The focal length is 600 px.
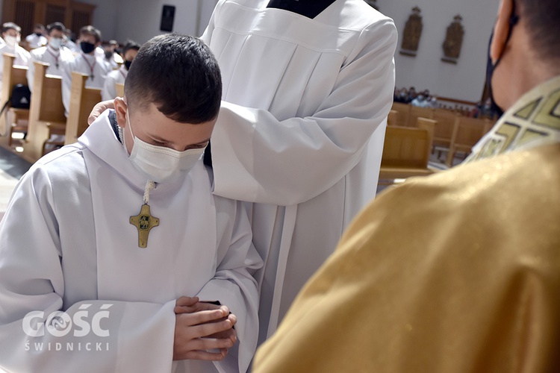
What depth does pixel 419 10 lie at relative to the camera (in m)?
19.8

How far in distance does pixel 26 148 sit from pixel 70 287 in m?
6.88

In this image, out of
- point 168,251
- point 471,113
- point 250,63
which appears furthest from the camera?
point 471,113

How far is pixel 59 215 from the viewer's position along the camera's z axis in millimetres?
1699

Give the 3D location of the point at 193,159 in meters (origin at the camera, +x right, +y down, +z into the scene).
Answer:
(-0.26, -0.08, 1.83)

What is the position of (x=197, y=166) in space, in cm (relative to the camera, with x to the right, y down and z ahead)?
(-28, -7, 202)

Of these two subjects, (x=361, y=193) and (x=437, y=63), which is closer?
(x=361, y=193)

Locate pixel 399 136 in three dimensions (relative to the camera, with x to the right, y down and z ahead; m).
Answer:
(1.39, -0.58, 7.02)

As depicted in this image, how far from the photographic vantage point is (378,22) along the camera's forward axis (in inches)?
85.1

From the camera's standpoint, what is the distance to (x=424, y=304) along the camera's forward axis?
68 cm

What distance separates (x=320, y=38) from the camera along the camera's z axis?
2191 millimetres

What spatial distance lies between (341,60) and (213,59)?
54 centimetres

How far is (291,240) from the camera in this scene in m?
2.14

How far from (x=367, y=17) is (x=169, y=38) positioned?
0.78 meters

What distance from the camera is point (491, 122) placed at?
42.6ft

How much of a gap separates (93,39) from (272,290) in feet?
32.8

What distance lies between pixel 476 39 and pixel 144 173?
66.4ft

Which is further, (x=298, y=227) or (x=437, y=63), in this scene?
(x=437, y=63)

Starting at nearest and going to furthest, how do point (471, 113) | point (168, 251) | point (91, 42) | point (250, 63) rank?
1. point (168, 251)
2. point (250, 63)
3. point (91, 42)
4. point (471, 113)

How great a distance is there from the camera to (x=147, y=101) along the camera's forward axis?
1.75 metres

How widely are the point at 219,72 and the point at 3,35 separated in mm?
12628

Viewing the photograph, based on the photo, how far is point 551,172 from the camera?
26.5 inches
